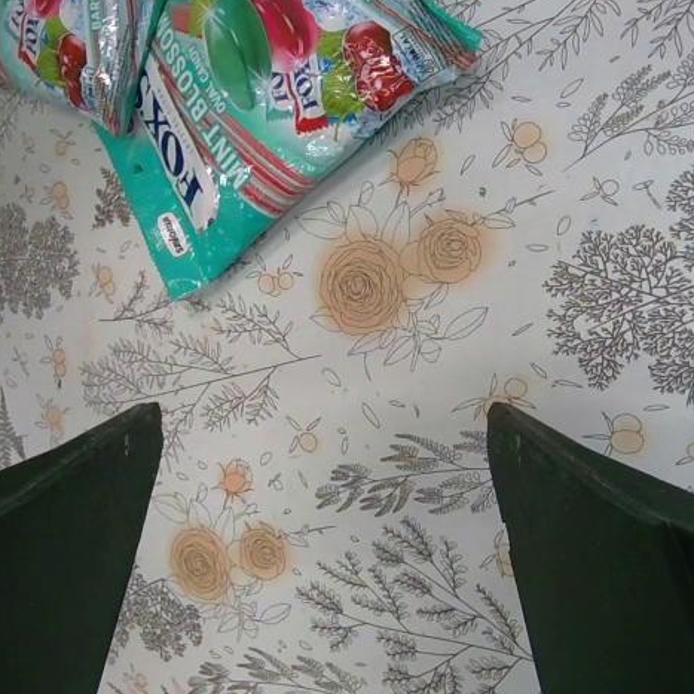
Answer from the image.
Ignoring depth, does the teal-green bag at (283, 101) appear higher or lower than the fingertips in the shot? Higher
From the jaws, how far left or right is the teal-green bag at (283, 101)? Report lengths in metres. left: 0.017
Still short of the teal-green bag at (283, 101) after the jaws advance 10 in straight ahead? Nope
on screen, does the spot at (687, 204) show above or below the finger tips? Above
